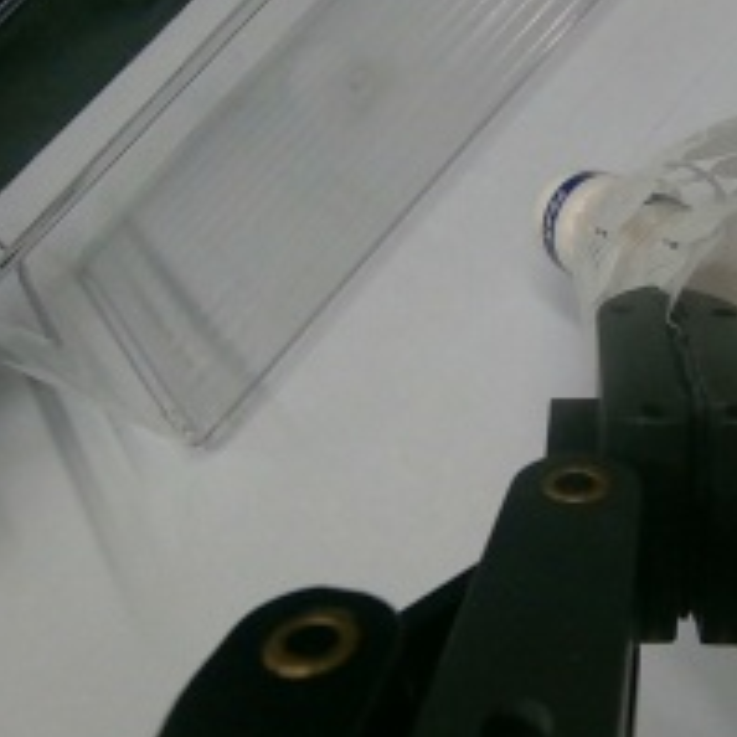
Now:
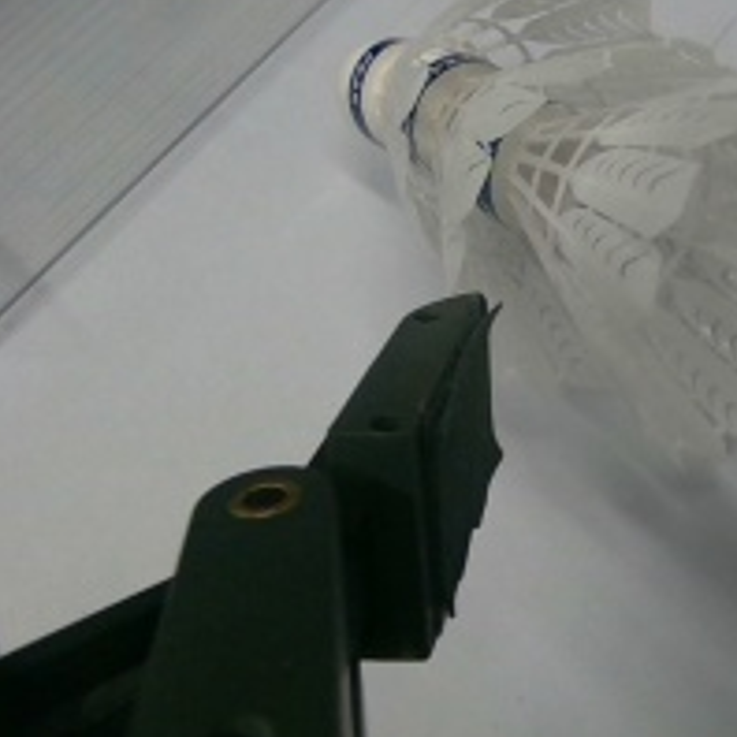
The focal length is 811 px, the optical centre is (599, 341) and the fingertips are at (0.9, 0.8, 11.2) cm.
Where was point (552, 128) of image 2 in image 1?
[731, 256]
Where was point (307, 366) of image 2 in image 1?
[493, 475]
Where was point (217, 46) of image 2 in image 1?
[407, 154]
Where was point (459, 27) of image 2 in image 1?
[652, 169]
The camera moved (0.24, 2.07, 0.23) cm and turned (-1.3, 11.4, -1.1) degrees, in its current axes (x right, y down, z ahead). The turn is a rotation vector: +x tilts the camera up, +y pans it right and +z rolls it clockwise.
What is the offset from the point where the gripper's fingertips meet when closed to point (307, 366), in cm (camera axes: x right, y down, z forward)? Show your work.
In image 1: (493, 475)
Lens distortion: small
With the camera's turn undone = (493, 475) rotated by (1.3, -11.4, 1.1) degrees = (320, 458)
Parallax in y = 458 − 366 = 92 px
Pixels from centre = 458 − 341 = 117 px
Depth = (focal length × move down − pixels from centre × move ahead) / parallax = (811 × 2.07 − 117 × 0.23) / 92 = (1678.77 − 26.91) / 92 = 1651.86 / 92 = 18.0 cm
Right of the camera = (x − centre x) × depth / focal length = (307 − 599) × 18.0 / 811 = -6.5 cm
Down from the camera = (y − centre y) × depth / focal length = (366 − 341) × 18.0 / 811 = 0.6 cm
Offset = (right, down, depth) − fingertips = (-6.5, 0.6, 18.0) − (0.9, 0.8, 11.2) = (-7.4, -0.2, 6.8) cm
If I closed now, would that point be between the fingertips? no
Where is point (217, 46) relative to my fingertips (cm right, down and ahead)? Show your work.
In image 1: (407, 154)
Lens distortion: small
With the camera's turn undone = (407, 154) rotated by (1.3, -11.4, 1.1) degrees = (228, 115)
Parallax in y = 115 − 46 = 69 px
Pixels from centre = 115 − 341 = -226 px
Depth = (focal length × move down − pixels from centre × move ahead) / parallax = (811 × 2.07 − (-226) × 0.23) / 69 = (1678.77 − (-51.98)) / 69 = 1730.75 / 69 = 25.1 cm
Right of the camera = (x − centre x) × depth / focal length = (217 − 599) × 25.1 / 811 = -11.8 cm
Down from the camera = (y − centre y) × depth / focal length = (46 − 341) × 25.1 / 811 = -9.1 cm
Offset = (right, down, depth) − fingertips = (-11.8, -9.1, 25.1) − (0.9, 0.8, 11.2) = (-12.7, -9.9, 13.9) cm
If I closed now, would that point be between the fingertips? no
